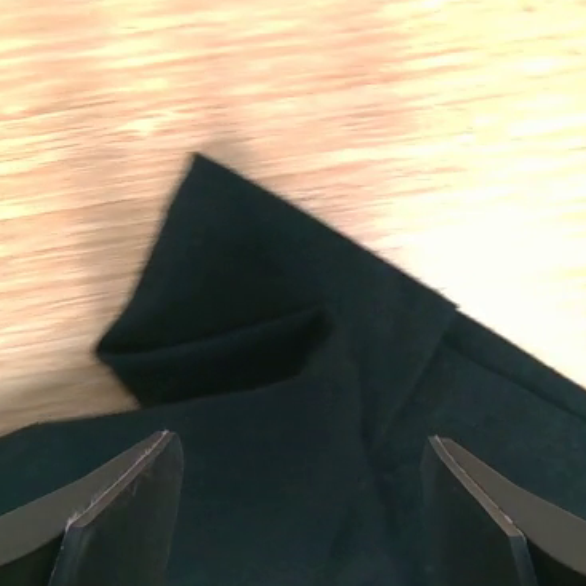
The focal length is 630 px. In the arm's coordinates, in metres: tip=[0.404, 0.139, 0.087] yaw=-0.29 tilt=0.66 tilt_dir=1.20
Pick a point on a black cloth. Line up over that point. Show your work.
Black cloth: at (304, 366)
Going straight down, the gripper lands at: (289, 392)
Gap right in the image ≈ 0.006 m
Gap up in the image ≈ 0.009 m
Image right, in the arm's axes = (cos(yaw), sin(yaw)) = (cos(-0.29), sin(-0.29)) = (0.958, -0.286)
Image up, in the arm's axes = (-sin(yaw), cos(yaw)) = (0.286, 0.958)
Move = gap right × image right + gap up × image up = 0.006 × (0.958, -0.286) + 0.009 × (0.286, 0.958) = (0.008, 0.007) m
New position = tip + move = (0.404, 0.139) + (0.008, 0.007) = (0.412, 0.146) m
Distance to move = √(0.008² + 0.007²) = 0.011 m
Lined up before moving (within 0.02 m)? 0.011 < 0.02, so yes
